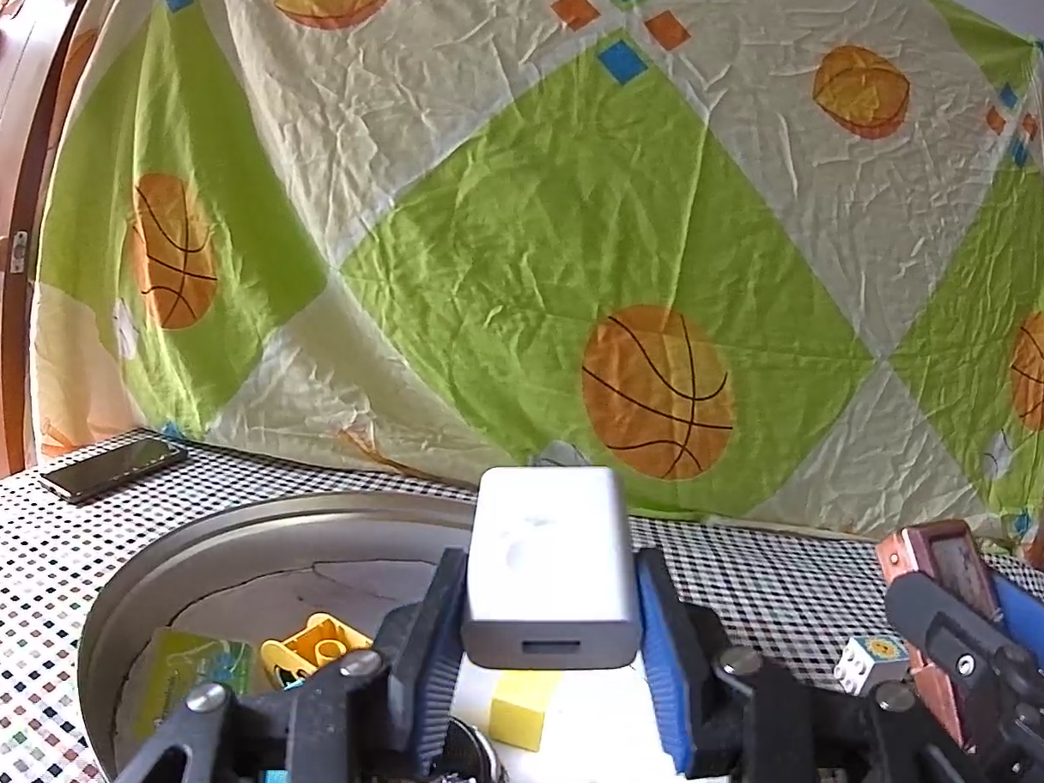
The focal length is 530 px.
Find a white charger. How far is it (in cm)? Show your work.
Pixel: (549, 569)
Opposite edges: (467, 568), (633, 568)
Span in the image = 633 - 467 = 166 px
Physical span: about 3.5 cm
Depth = focal length * physical span / span in the image = 530 * 3.5 / 166 = 11.2 cm
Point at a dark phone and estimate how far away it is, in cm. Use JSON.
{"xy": [124, 457], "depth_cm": 39.1}
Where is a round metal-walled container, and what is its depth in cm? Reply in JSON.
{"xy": [248, 573], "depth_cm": 26.0}
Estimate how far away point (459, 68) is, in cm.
39.3
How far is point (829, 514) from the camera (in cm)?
52.2
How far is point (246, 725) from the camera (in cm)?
6.5
